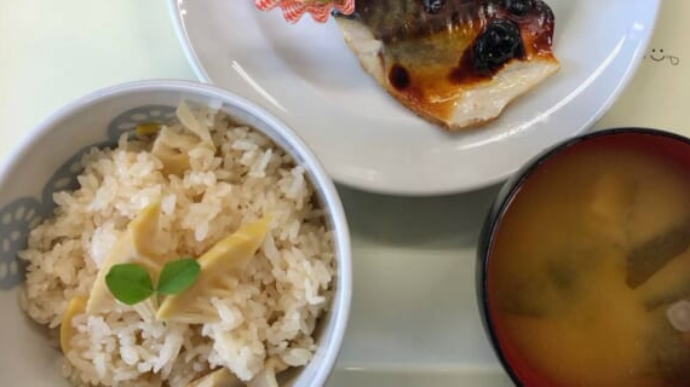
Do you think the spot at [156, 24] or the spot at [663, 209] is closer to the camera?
the spot at [663, 209]
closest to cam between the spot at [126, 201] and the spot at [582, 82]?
the spot at [126, 201]
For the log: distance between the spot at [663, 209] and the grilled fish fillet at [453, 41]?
11.5 cm
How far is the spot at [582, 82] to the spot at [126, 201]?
18.2 cm
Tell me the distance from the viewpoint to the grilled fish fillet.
47.3 cm
